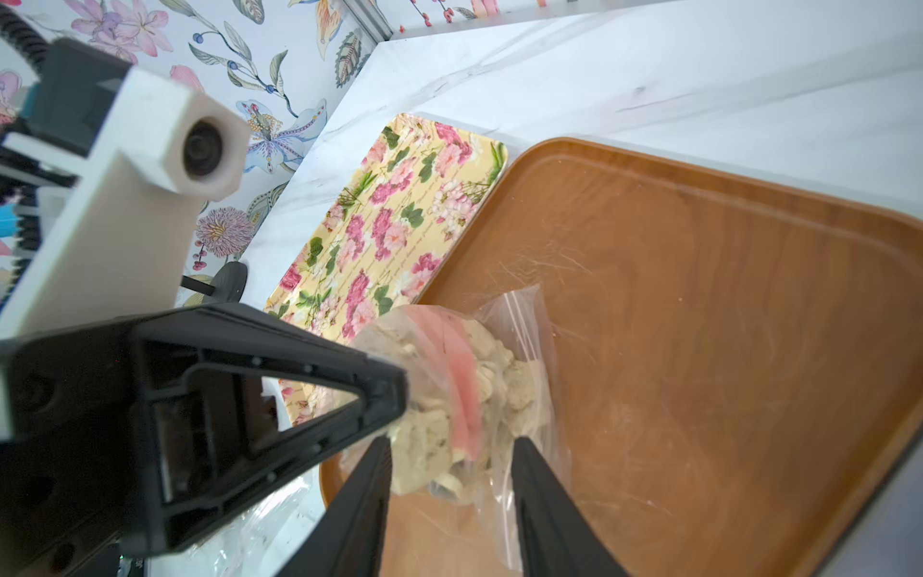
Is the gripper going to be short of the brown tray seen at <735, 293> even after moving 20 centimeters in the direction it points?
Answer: No.
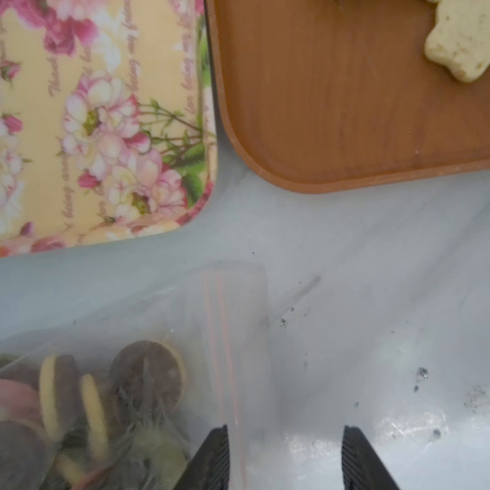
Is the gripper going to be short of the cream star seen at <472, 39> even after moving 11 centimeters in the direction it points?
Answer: No.
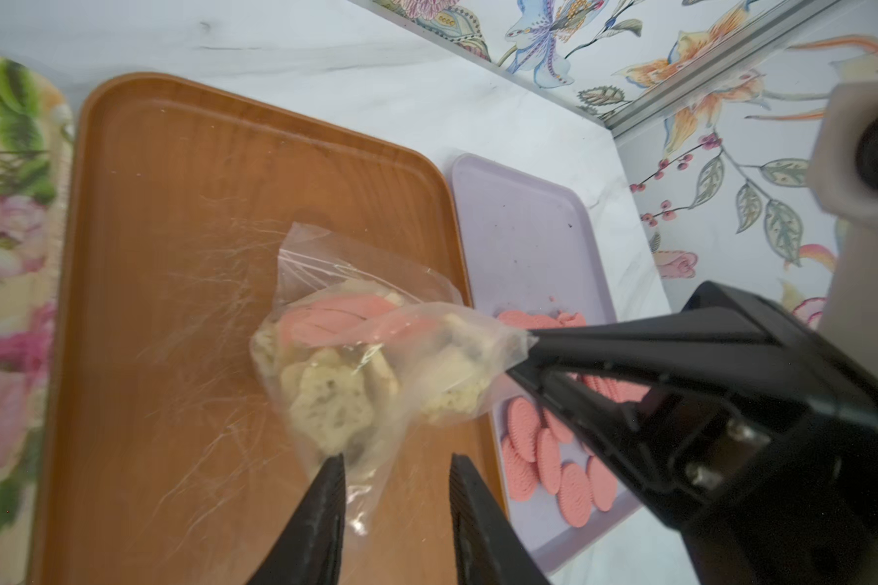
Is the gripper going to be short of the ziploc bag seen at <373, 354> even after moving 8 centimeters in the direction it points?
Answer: No.
